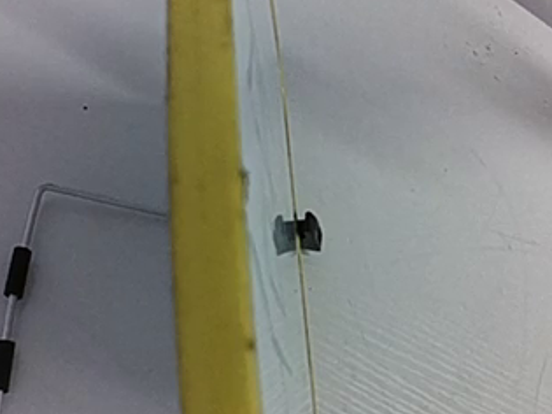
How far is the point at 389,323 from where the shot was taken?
1.189ft

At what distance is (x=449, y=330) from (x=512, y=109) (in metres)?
0.251

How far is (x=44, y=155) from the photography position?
343 mm

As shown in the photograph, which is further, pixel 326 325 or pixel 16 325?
pixel 326 325

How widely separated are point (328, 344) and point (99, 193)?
0.161 m

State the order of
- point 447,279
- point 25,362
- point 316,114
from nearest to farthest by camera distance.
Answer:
point 25,362 → point 447,279 → point 316,114

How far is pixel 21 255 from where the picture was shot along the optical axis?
0.303 metres

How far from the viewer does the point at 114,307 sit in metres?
0.312

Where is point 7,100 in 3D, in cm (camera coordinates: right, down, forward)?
(-17.2, -6.7, 35.2)

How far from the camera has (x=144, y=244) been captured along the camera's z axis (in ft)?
1.103

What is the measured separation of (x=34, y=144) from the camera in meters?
0.343

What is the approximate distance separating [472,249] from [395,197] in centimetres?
7.0

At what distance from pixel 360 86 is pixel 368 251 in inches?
5.81

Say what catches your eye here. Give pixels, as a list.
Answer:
- metal wire stand (14, 332)

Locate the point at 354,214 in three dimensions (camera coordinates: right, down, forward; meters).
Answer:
(0.053, 0.005, 0.397)

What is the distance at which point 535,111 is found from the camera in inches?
21.09

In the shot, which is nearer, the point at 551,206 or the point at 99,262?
the point at 99,262

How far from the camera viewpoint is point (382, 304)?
36.8 centimetres
